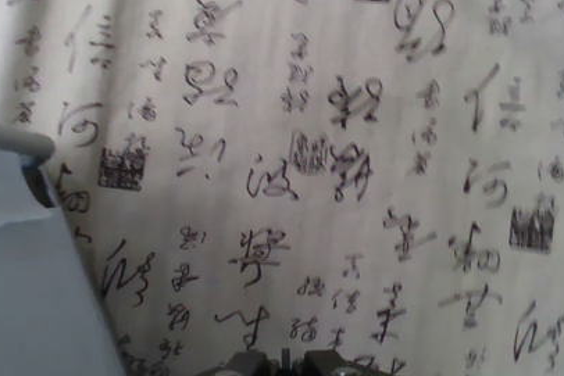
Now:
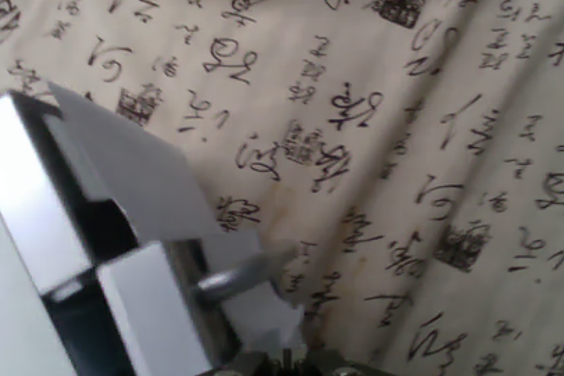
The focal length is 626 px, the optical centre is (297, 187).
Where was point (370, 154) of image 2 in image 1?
[2, 99]
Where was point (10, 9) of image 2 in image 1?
out of view
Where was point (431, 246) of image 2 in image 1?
[93, 172]
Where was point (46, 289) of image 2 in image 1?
out of view
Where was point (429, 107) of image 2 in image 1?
[48, 33]
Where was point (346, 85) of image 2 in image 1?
out of view
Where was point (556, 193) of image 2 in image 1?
[199, 80]
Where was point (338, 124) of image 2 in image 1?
out of view
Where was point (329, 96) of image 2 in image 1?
out of view
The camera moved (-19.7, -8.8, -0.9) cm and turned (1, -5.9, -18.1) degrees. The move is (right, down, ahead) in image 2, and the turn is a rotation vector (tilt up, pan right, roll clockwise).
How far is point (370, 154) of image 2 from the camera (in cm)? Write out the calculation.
In image 1: (2, 99)
Lens distortion: small
Without the rotation = (2, 99) rotated by (-1, 5.9, 18.1) degrees = (115, 39)
Shift in x = 115 − 370 = -255 px
Pixels from centre = 115 − 297 = -182 px
Depth = (focal length × move right − pixels from centre × move ahead) / shift = (626 × (-19.7) − (-182) × (-0.9)) / (-255) = (-12332.2 − 163.8) / (-255) = -12496 / (-255) = 49.0 cm
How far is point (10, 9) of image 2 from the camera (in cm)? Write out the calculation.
In image 1: out of view, so can't triangulate
Depth ≈ 52.5 cm
